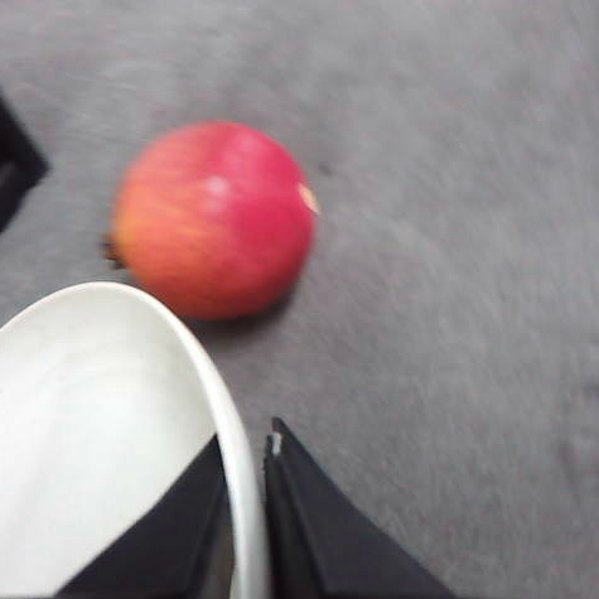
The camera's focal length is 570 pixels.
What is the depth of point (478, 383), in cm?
20.6
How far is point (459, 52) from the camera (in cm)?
31.8
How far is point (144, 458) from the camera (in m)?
0.176
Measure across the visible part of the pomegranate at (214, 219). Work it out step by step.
Real size ≈ 7.7 cm
Endpoints: (136, 159), (296, 281)
Apparent size = √((296 - 136)² + (281 - 159)²) = 201 px
